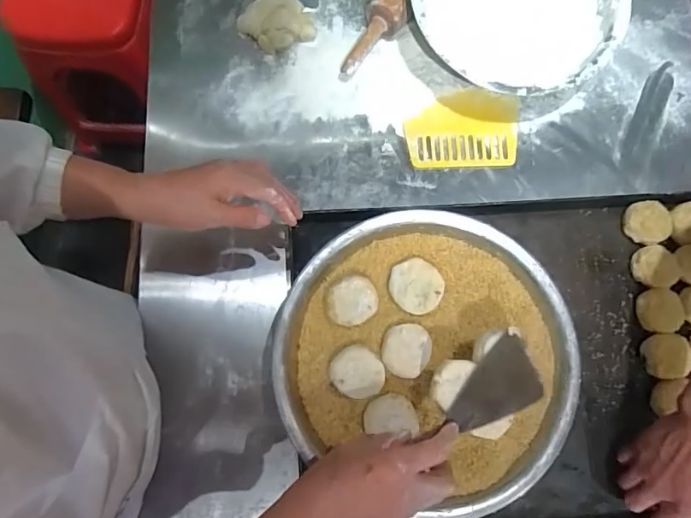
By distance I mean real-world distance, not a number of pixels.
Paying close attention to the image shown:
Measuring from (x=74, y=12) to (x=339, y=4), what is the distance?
2.504 ft

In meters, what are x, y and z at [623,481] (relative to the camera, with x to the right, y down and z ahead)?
(0.328, 0.263, 0.552)

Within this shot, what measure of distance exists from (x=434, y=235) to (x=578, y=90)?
34.0 centimetres

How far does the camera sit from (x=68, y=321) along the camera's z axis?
0.347 m

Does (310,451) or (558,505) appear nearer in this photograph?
(310,451)

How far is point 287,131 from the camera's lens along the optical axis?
67.6cm

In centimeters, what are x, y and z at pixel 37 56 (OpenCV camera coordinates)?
(-69.6, -45.6, 109.7)

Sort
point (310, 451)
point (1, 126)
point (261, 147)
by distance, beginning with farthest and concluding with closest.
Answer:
point (261, 147) → point (310, 451) → point (1, 126)

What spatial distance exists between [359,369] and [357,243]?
144mm

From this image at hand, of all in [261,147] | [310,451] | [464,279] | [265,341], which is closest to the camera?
[310,451]

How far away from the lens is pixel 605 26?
2.143 feet

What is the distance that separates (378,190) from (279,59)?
0.241 metres

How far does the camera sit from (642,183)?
66.3 cm

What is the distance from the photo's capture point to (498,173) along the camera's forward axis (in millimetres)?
668

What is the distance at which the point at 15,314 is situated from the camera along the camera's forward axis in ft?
0.935

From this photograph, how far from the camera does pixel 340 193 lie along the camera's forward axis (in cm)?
66.0

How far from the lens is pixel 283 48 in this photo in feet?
2.267

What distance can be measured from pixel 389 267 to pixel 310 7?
421 mm

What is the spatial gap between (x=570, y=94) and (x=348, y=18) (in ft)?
1.116

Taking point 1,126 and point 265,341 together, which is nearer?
point 1,126

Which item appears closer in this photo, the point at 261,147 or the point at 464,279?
the point at 464,279

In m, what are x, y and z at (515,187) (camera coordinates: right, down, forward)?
(0.234, -0.098, 0.657)

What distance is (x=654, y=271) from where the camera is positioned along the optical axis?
0.621 meters
